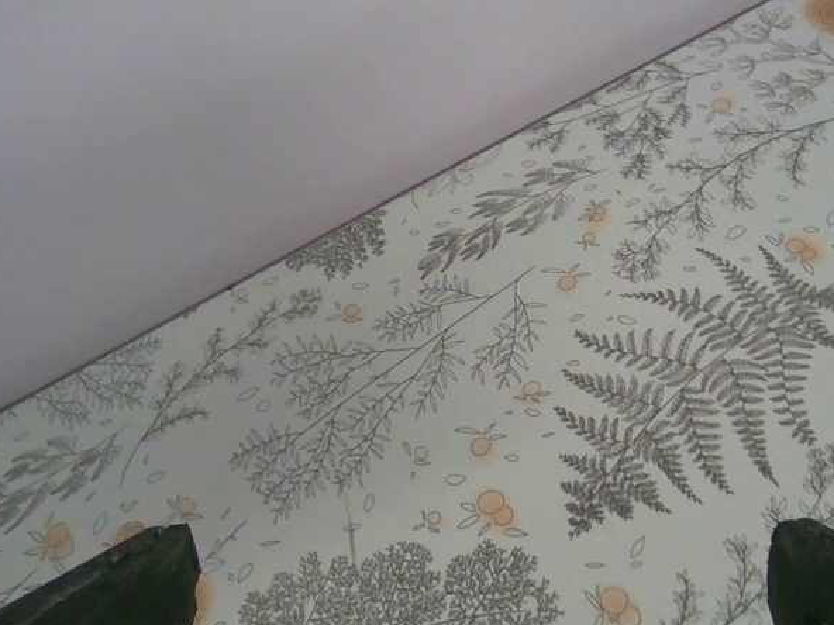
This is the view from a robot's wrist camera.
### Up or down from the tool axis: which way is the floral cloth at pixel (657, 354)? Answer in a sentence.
In gripper coordinates, the vertical direction toward the floral cloth at pixel (657, 354) is down.

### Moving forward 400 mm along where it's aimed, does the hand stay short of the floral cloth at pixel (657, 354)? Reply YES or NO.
NO.

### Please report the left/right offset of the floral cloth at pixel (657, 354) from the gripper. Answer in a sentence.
The left/right gap between the gripper fingers and the floral cloth at pixel (657, 354) measures 79 mm right.

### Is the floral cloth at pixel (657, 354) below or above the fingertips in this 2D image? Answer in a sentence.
In the 2D image, the floral cloth at pixel (657, 354) is above the fingertips.

